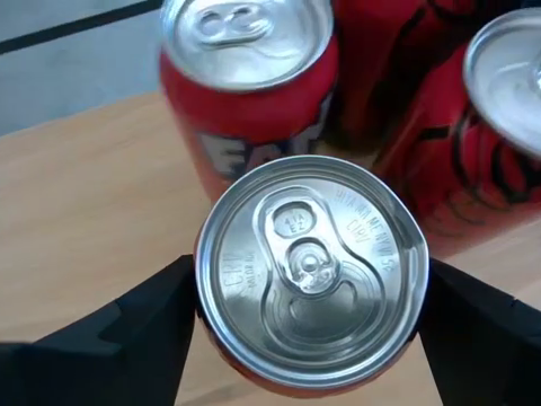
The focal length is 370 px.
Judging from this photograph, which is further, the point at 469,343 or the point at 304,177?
the point at 304,177

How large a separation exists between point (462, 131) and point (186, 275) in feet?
0.299

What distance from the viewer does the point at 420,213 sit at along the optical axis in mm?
147

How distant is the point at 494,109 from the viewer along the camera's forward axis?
10.8 centimetres

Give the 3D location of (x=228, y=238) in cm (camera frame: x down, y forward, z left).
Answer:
(0.9, 9.4, 1.1)

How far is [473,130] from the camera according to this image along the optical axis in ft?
0.359

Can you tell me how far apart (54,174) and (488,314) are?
0.804ft

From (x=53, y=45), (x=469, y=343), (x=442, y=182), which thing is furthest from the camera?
(x=53, y=45)

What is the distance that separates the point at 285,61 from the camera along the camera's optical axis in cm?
11.3

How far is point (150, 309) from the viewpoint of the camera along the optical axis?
7.0 cm

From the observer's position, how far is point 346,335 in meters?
0.087

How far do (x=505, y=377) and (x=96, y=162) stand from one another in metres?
0.236

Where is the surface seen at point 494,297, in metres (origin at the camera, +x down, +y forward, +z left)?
(0.020, 0.077, -0.047)

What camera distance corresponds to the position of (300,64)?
0.371 feet

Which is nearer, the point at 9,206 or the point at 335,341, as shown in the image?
the point at 335,341

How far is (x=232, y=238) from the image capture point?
94 mm

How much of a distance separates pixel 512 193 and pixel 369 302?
0.061 m

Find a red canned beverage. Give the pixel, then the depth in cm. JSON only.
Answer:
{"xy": [311, 268], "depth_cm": 9.2}
